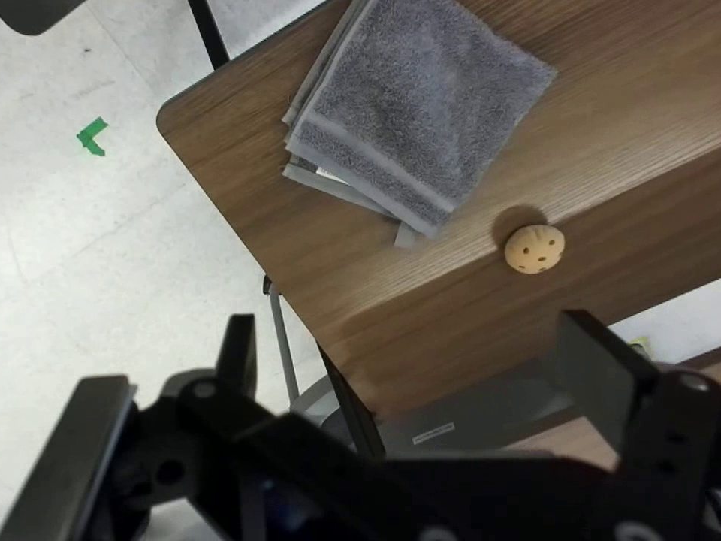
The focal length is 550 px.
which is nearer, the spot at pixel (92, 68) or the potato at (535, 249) potato at (535, 249)
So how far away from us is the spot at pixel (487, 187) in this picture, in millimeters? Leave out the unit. 530
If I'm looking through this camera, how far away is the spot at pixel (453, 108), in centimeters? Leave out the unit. 47
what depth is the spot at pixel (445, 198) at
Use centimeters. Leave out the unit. 51
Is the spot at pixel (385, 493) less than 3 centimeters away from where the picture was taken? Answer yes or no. No.
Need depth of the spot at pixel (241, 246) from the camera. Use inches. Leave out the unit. 55
